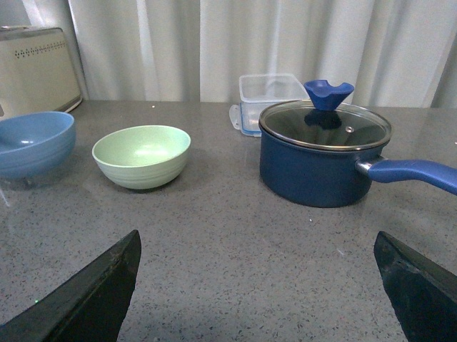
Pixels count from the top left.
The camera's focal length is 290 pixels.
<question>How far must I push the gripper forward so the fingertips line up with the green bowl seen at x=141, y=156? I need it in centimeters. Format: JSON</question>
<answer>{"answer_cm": 33.0}</answer>
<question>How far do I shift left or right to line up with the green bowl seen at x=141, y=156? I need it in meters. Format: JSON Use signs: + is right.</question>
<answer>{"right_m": -0.148}</answer>
